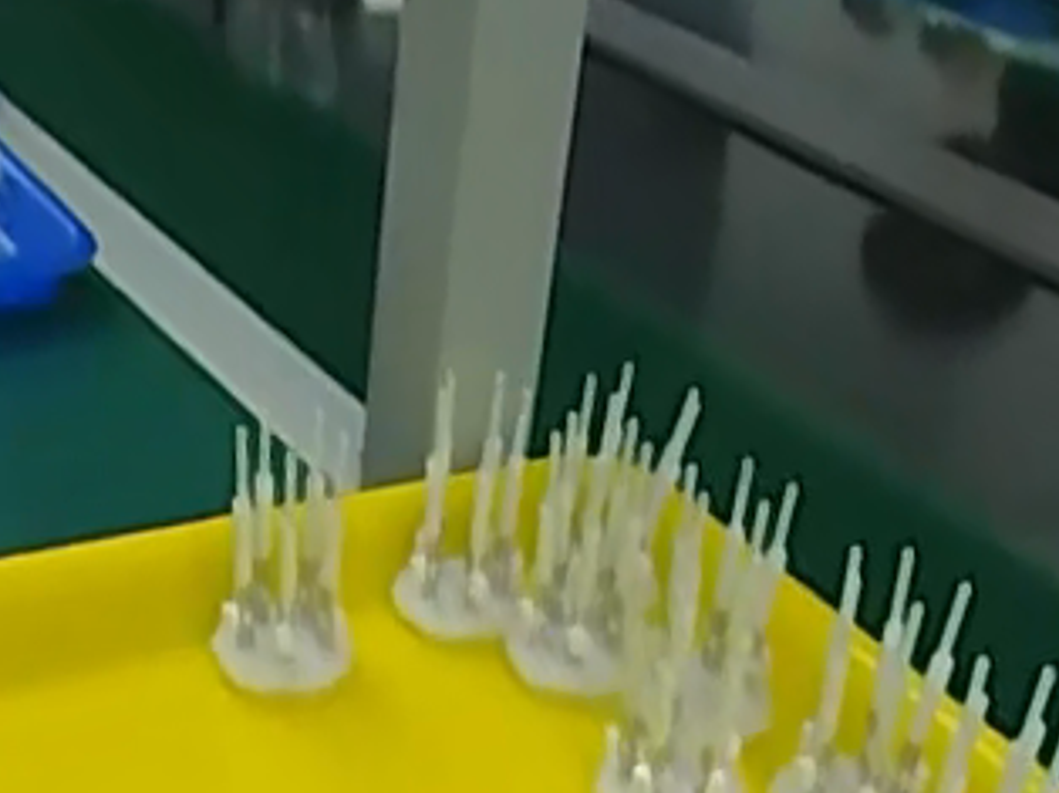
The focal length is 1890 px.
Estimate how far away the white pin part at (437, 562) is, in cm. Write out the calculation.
Edges: (503, 377), (442, 642)
Physical size ≈ 7.9 cm
Apparent size = √((503 - 442)² + (642 - 377)²) = 272 px
Distance from the camera = focal length · physical size / apparent size = 1890 · 7.9 / 272 = 54.9 cm
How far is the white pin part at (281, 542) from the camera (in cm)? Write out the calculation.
Edges: (263, 423), (263, 696)
Physical size ≈ 7.6 cm
Apparent size = 696 - 423 = 273 px
Distance from the camera = focal length · physical size / apparent size = 1890 · 7.6 / 273 = 52.6 cm
